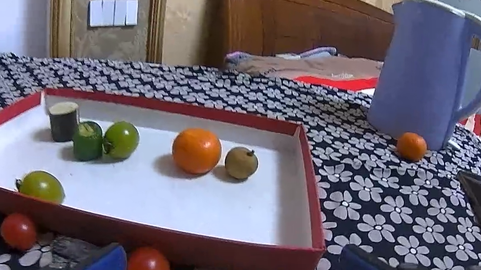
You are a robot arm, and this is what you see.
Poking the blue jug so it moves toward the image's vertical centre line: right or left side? right
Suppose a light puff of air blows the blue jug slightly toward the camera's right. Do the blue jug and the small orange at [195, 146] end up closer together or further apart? further apart
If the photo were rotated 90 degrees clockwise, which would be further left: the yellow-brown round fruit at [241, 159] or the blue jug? the yellow-brown round fruit
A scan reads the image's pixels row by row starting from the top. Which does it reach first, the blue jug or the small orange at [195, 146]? the blue jug
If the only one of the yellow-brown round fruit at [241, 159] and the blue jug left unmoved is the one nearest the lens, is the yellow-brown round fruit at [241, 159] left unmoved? yes
